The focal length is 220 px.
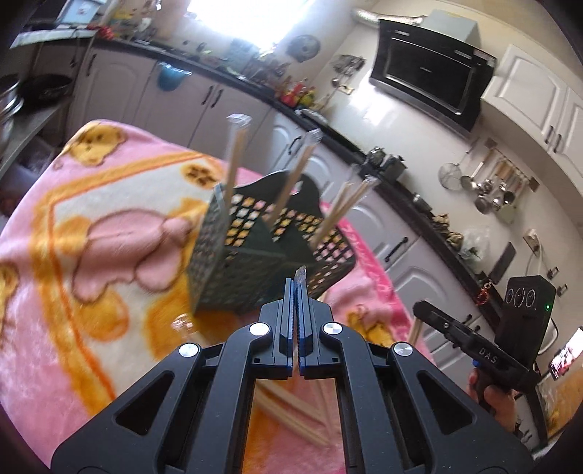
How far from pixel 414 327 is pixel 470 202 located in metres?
1.246

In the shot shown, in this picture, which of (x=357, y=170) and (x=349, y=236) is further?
(x=357, y=170)

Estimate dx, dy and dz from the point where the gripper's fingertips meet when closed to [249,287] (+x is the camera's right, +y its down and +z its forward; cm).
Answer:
(-4.2, 2.1, 9.3)

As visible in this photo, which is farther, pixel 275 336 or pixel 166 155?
pixel 166 155

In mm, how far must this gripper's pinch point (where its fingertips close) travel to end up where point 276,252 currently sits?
77

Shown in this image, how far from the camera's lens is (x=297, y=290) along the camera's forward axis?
0.105 m

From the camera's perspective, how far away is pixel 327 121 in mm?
1724

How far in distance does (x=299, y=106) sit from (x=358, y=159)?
1092 mm

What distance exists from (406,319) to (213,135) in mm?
1428

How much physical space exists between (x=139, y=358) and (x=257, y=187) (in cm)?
20.9

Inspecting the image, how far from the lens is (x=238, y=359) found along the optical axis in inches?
2.34

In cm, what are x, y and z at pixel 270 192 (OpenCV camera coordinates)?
(-2.2, -4.3, 23.8)

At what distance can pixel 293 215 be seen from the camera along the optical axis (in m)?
0.277

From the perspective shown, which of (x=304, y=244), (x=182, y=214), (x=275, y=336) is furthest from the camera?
(x=182, y=214)

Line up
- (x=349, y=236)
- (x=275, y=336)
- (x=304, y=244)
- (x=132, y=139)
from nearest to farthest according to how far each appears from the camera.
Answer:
1. (x=275, y=336)
2. (x=304, y=244)
3. (x=132, y=139)
4. (x=349, y=236)

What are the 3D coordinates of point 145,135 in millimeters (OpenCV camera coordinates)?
(-339, -227, 409)

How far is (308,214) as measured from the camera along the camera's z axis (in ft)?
0.942

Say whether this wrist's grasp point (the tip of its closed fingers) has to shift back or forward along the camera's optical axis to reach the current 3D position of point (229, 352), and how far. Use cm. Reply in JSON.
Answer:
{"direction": "back", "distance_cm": 6.8}

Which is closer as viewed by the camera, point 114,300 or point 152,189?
point 114,300

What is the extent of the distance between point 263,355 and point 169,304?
190 mm

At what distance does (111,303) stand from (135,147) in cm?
35.4

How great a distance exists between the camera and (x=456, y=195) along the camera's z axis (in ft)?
3.456

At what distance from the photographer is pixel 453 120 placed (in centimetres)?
96.5

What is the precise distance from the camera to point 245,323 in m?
0.248

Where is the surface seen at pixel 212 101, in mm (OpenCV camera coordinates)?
(-467, -780, 1124)

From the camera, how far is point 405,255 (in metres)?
0.771

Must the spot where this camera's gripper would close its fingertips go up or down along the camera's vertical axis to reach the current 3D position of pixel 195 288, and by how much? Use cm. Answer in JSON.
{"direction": "down", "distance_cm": 2.4}
